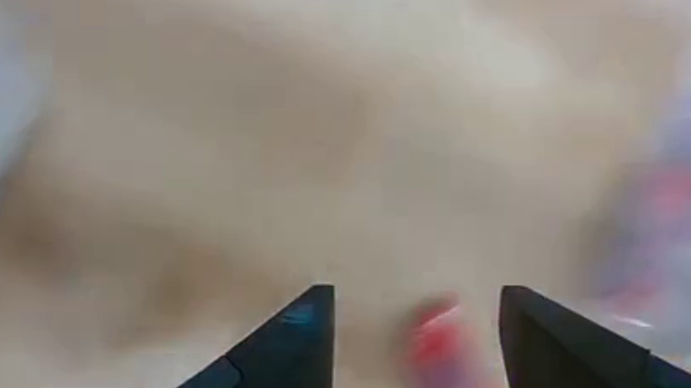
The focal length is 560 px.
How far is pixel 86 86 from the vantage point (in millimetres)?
186

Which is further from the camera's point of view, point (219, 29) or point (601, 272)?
point (601, 272)

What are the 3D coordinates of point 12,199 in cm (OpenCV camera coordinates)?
(-10.5, 0.2, 18.1)

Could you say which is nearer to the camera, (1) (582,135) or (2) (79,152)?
(2) (79,152)

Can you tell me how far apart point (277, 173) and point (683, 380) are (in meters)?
0.148

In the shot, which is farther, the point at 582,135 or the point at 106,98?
the point at 582,135

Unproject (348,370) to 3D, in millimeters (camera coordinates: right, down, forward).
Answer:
(1, 63, 197)

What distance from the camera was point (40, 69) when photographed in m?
0.184

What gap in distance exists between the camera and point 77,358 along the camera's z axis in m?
0.183

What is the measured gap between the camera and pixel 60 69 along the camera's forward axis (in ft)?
0.606

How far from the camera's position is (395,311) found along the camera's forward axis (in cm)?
20.0

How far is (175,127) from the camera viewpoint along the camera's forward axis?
7.48 inches

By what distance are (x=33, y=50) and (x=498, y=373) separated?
0.195m

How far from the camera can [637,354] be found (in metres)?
0.073

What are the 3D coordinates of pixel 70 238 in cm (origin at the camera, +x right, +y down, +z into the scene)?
(-8.8, 1.5, 18.3)

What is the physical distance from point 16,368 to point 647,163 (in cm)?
24.0

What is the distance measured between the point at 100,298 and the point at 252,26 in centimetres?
10.4

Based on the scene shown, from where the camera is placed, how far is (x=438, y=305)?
0.203 m

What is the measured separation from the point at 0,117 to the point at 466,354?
17.5 cm

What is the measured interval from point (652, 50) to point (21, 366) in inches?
10.15

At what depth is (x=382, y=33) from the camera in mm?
203
